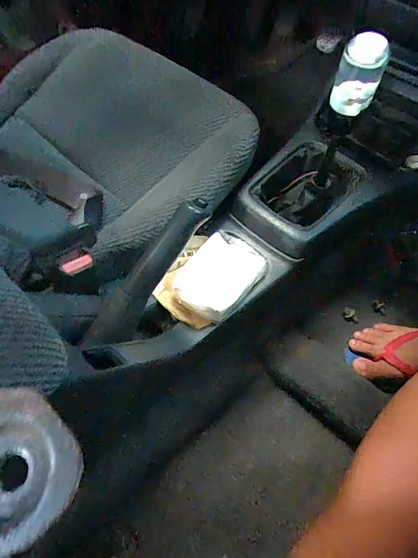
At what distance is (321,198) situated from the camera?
20.94 inches

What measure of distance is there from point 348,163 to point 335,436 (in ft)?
1.404

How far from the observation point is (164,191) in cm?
47.2

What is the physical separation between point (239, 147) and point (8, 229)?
369 millimetres

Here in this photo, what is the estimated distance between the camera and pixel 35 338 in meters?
0.230

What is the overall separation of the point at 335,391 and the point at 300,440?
3.73 inches

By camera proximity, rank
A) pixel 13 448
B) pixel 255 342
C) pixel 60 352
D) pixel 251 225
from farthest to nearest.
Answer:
pixel 255 342 → pixel 251 225 → pixel 60 352 → pixel 13 448

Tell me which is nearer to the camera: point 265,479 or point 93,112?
point 265,479

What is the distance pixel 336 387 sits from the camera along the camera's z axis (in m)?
0.564

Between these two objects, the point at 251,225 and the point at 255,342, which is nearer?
the point at 251,225

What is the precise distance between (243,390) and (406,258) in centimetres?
35.7

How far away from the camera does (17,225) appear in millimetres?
514

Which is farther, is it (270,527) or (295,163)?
(295,163)

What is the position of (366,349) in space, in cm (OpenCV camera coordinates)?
(27.3, 12.1, 59.7)

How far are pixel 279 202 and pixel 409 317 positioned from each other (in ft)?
1.134

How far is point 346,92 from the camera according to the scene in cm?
34.5

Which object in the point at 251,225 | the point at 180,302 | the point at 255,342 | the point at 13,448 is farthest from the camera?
the point at 255,342

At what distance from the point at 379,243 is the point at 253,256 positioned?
244mm

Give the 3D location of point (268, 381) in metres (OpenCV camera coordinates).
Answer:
(0.098, 0.169, 0.570)

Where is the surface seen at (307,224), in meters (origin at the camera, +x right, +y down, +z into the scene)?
(0.145, -0.080, 0.508)

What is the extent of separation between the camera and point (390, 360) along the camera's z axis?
565 mm

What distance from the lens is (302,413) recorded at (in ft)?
1.822

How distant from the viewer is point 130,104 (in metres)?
0.566
